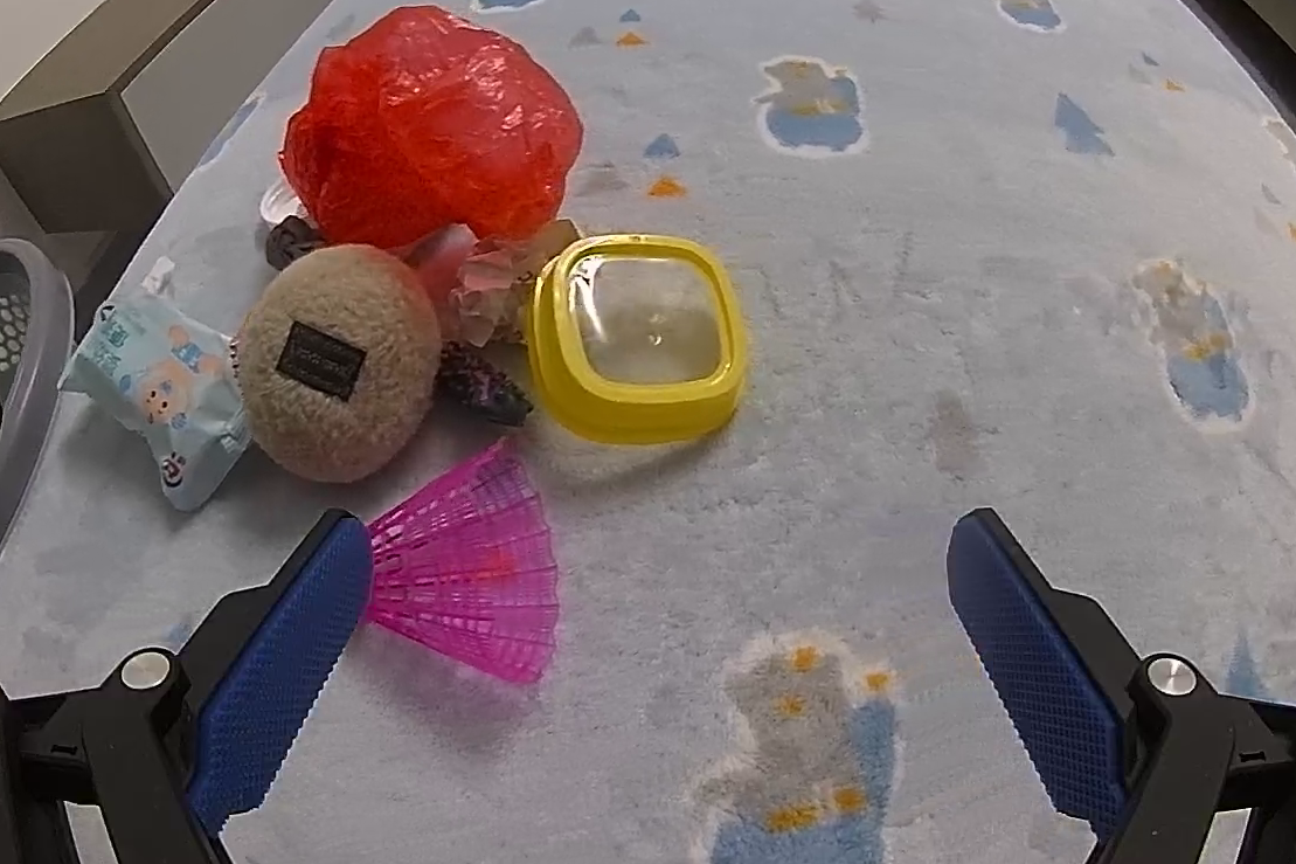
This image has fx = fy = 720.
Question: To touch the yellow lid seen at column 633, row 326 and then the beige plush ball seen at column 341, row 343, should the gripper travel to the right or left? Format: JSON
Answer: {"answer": "left"}

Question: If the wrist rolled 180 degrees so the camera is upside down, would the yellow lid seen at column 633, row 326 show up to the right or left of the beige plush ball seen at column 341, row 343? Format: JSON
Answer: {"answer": "left"}

